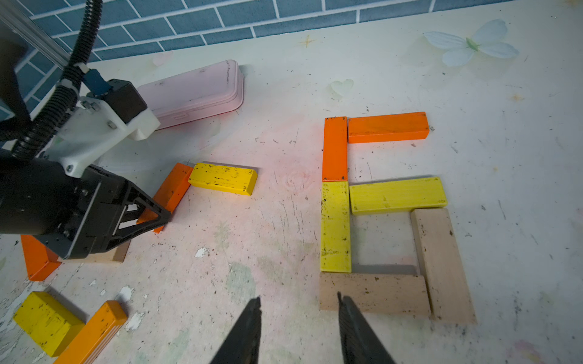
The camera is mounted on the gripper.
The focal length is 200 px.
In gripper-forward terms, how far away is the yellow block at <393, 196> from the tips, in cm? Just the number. 12.4
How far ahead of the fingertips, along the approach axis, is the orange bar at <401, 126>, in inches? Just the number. 7.4
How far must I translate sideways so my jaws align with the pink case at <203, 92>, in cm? left: 14.6
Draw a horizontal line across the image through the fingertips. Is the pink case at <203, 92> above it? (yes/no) yes
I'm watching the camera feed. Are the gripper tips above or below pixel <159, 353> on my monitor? above
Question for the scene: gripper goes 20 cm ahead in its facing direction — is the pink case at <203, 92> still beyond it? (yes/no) yes
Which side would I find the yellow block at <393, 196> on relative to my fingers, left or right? right
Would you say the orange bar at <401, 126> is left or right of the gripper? right
